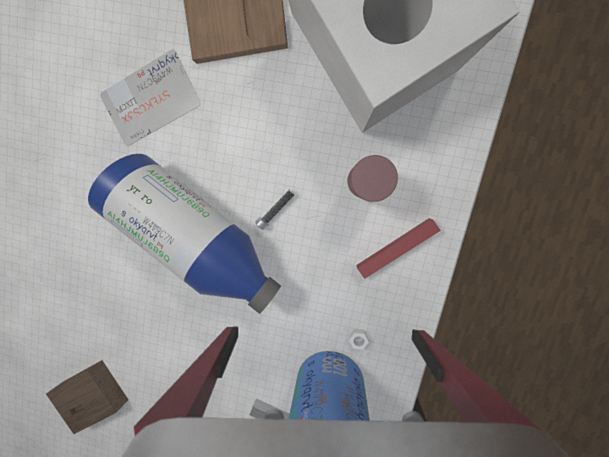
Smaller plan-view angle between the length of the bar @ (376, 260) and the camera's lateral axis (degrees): 36 deg
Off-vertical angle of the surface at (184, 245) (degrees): 79 deg
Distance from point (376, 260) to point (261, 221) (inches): 4.3 inches
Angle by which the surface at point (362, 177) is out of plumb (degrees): 90 deg
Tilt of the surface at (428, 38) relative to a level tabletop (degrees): 0 deg
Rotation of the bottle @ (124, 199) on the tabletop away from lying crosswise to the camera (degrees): 38 deg
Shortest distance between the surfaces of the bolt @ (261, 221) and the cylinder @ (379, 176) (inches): 1.9 inches
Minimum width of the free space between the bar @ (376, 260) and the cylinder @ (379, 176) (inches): 1.7 inches
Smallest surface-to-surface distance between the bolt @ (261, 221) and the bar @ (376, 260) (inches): 3.4 inches
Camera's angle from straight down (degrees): 11 deg
